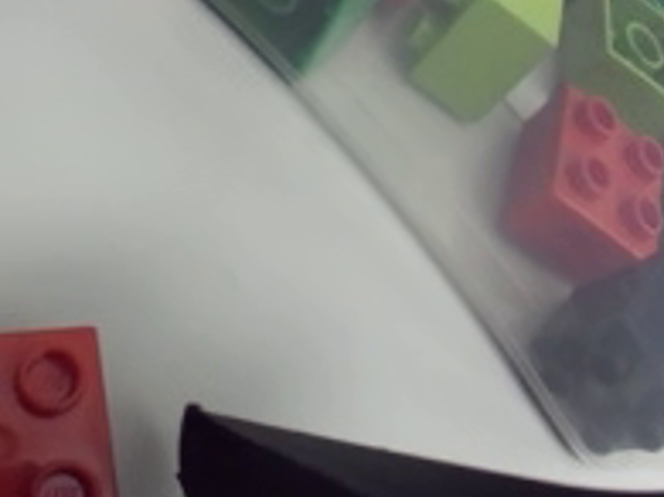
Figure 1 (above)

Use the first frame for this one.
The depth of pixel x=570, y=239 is 5.0 inches.
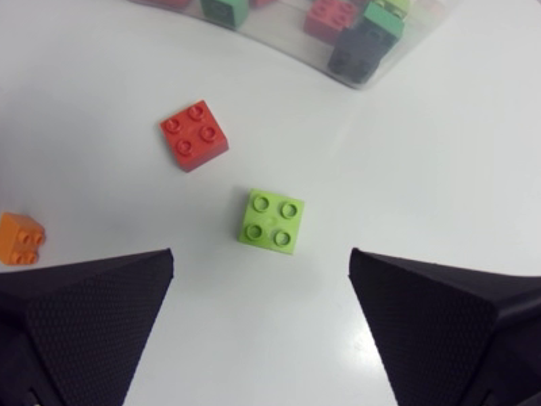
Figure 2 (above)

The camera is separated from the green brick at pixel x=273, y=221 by 6.8 inches.
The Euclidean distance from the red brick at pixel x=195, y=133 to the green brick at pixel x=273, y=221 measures 2.7 inches.
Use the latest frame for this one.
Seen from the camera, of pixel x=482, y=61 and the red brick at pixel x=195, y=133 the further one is pixel x=482, y=61.
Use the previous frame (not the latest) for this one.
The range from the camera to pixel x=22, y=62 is 5.3 inches.
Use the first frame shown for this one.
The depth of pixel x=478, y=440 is 5.9 inches.
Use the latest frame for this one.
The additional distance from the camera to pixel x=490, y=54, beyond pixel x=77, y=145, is 1.6 inches.
